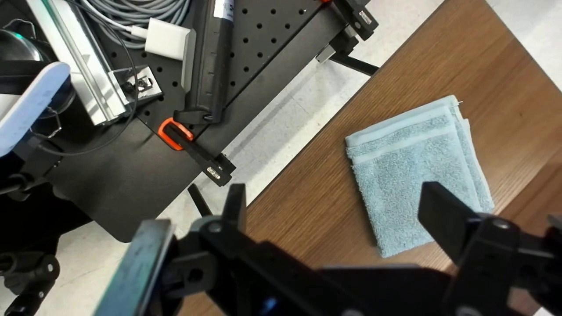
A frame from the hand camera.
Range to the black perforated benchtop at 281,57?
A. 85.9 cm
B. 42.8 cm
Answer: B. 42.8 cm
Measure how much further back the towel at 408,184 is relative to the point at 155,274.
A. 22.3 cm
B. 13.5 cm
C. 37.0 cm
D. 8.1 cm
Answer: C. 37.0 cm
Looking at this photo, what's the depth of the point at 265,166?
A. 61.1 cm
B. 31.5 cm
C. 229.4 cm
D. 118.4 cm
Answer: D. 118.4 cm
